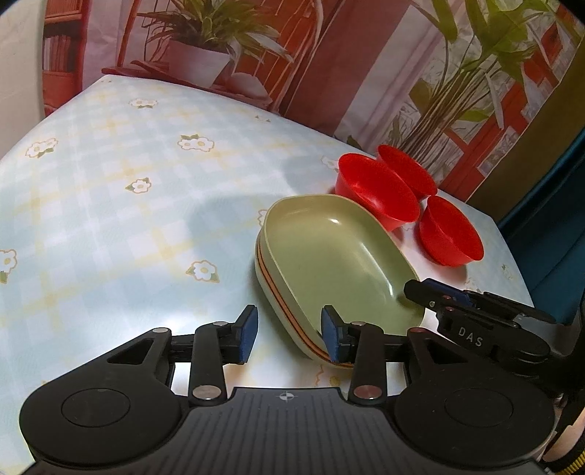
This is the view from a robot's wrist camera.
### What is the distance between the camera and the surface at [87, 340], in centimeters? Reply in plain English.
From where the picture was taken, the surface at [87, 340] is about 14.7 centimeters away.

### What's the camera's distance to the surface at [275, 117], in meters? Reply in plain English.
In this image, the depth of the surface at [275, 117] is roughly 0.445 meters.

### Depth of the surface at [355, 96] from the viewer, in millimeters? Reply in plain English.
From the lens, the surface at [355, 96] is about 487 millimeters away.

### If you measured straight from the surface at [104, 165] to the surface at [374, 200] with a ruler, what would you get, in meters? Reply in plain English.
Measured in 3D, the distance from the surface at [104, 165] to the surface at [374, 200] is 0.344 meters.

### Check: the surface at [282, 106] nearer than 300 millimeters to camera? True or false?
false

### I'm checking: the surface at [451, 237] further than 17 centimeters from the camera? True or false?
true

